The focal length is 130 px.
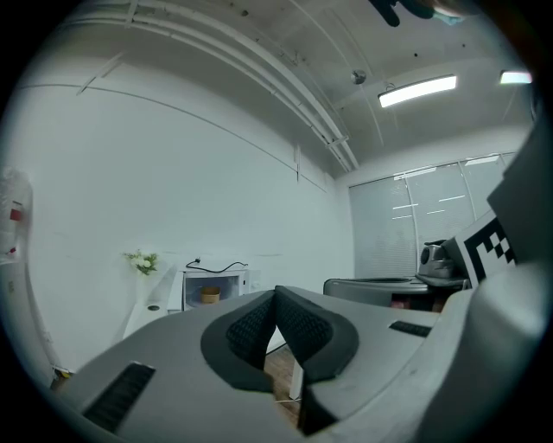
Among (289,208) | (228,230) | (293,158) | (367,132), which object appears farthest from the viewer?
(367,132)

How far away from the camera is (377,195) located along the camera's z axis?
2.177 m

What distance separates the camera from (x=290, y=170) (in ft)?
5.619

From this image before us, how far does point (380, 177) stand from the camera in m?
2.138

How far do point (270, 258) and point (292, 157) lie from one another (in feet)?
4.730

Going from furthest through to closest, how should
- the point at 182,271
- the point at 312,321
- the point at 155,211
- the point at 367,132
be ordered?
the point at 367,132 → the point at 155,211 → the point at 182,271 → the point at 312,321

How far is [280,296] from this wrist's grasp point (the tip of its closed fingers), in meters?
0.016

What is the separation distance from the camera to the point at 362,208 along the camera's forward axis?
7.736ft

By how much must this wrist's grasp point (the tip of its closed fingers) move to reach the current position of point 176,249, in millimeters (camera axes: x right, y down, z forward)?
(-681, 140, 624)

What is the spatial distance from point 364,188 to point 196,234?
9.607 ft

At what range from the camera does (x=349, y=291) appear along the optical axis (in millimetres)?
111

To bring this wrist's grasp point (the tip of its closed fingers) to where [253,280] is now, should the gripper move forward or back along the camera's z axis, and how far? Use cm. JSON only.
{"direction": "forward", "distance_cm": 61.7}

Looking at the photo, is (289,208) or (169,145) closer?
(169,145)

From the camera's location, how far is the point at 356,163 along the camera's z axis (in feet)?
7.709

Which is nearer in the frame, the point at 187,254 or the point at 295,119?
the point at 187,254

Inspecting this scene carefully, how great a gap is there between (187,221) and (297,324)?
0.983 m

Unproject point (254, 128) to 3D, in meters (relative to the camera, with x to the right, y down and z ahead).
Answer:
(-0.276, -1.101, 1.355)

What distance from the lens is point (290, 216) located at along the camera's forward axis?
5.170ft

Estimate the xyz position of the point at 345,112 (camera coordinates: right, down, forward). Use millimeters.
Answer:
(1440, -2299, 2124)

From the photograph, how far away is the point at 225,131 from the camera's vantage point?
1084 millimetres

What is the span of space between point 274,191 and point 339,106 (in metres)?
2.429

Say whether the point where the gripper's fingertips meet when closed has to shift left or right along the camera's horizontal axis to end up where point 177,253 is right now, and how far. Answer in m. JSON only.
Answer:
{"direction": "left", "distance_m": 0.675}

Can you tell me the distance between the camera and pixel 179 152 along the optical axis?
792 millimetres

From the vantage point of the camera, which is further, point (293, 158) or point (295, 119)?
point (295, 119)

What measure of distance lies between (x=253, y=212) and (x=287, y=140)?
51.89 inches

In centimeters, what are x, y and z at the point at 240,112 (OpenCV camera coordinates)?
(-43.1, -127.0, 123.4)

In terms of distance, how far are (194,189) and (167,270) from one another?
596mm
